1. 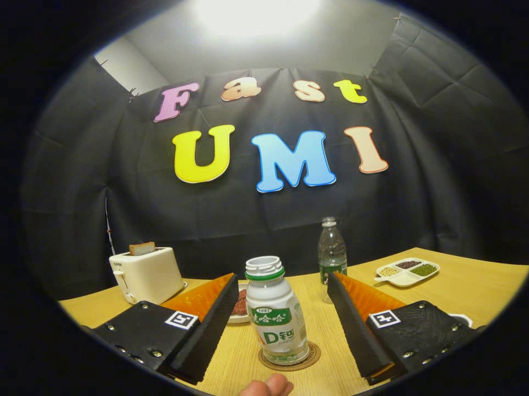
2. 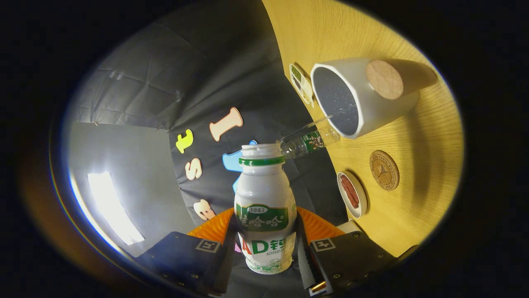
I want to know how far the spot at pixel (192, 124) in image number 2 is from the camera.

It's roughly 103.6 cm from the lens.

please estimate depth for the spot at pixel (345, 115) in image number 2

I'd estimate 12.7 cm.

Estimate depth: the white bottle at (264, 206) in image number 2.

9.3 cm from the camera.

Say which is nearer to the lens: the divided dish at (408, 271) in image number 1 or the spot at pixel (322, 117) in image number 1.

Should be the divided dish at (408, 271) in image number 1.

